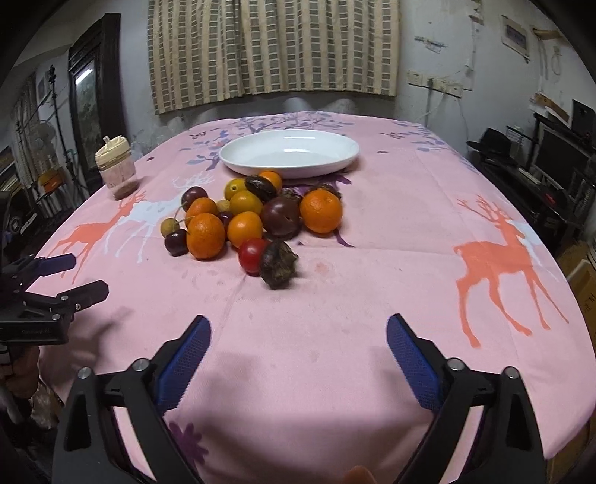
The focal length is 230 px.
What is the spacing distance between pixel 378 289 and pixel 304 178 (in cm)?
22.2

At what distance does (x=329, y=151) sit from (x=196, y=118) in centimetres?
120.8

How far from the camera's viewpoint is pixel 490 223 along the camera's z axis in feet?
0.775

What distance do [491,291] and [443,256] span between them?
64 mm

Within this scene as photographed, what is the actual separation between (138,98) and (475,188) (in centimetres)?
190.3

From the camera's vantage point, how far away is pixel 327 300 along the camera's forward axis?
0.175 metres

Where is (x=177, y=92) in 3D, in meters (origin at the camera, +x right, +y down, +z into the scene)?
(-0.709, -0.940, 0.946)

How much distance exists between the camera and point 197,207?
228 millimetres

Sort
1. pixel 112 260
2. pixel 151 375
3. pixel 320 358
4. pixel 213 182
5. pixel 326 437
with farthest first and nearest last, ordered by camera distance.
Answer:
pixel 213 182, pixel 112 260, pixel 320 358, pixel 326 437, pixel 151 375

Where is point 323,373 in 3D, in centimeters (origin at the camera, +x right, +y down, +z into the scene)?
(1.5, 7.6, 13.0)

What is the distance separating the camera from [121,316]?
163 millimetres

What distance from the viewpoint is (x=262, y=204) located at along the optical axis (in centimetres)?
25.6

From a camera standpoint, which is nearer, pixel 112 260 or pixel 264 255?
pixel 264 255

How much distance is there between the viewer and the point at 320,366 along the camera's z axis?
133 mm

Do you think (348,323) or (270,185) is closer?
(348,323)

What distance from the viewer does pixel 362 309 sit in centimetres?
16.6

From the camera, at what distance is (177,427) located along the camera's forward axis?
9.6 cm

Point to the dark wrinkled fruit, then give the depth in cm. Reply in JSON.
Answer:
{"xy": [278, 268], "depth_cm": 17.6}
